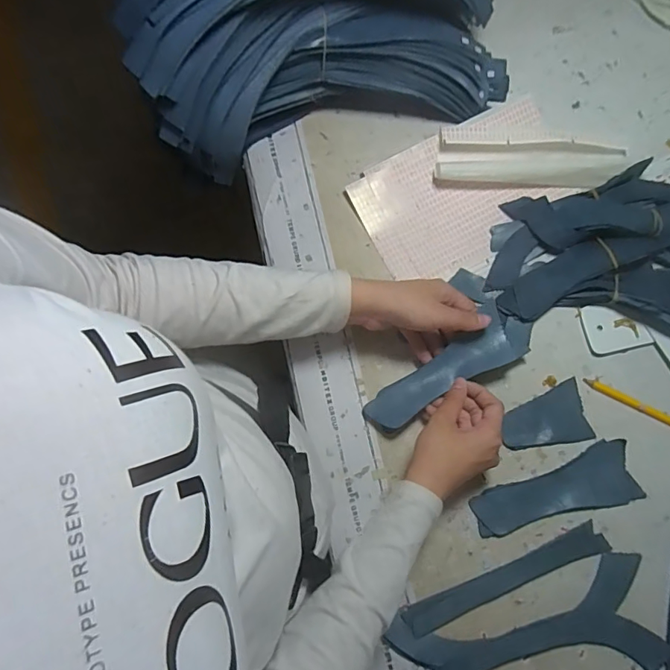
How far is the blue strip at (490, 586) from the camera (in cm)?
45.8
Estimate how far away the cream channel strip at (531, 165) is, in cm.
51.5
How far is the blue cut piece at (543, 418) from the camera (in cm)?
48.3
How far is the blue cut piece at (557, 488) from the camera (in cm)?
47.0
